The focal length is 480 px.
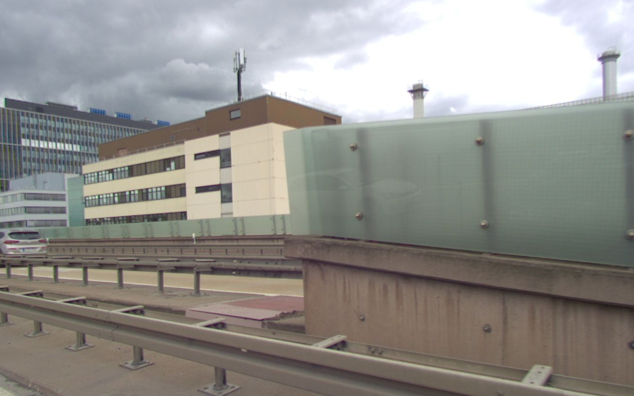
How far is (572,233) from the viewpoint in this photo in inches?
134

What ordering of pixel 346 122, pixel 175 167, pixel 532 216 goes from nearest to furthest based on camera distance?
pixel 532 216
pixel 346 122
pixel 175 167

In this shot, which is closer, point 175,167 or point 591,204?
point 591,204

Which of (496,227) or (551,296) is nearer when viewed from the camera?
(551,296)

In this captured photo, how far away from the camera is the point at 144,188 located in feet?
257

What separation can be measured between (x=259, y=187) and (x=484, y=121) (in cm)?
5029

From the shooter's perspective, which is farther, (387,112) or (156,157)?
(156,157)

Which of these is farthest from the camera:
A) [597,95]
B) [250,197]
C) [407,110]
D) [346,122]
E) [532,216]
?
[250,197]

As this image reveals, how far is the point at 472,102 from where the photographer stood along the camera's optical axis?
12.6 ft

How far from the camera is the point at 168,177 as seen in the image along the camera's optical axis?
7452cm

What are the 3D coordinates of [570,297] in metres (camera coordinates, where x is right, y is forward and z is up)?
(1.68, 3.29, -0.65)

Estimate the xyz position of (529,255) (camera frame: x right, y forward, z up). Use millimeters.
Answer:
(1421, 3313, -378)

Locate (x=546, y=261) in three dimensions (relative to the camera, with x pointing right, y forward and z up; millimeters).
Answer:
(1498, 3244, -410)

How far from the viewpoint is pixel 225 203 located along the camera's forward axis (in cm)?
5655

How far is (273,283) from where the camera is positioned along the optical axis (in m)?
10.2

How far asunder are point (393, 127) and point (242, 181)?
170 feet

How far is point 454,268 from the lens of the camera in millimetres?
3666

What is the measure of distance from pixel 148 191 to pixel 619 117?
3173 inches

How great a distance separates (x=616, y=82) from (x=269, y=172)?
4924cm

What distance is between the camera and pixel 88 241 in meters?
37.5

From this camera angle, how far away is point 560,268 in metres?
3.20

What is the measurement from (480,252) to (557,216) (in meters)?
0.56

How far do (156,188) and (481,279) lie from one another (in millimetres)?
77950
